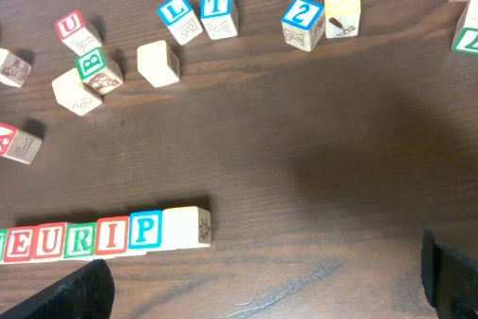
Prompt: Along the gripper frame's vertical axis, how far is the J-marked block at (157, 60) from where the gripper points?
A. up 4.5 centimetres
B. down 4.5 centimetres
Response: A. up 4.5 centimetres

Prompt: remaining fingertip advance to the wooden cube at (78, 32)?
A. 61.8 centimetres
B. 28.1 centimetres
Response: B. 28.1 centimetres

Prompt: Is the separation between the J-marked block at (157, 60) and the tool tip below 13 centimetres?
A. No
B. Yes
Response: A. No

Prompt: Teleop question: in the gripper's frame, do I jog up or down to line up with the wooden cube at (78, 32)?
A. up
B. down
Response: A. up

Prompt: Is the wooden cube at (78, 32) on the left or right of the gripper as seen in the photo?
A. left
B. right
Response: A. left

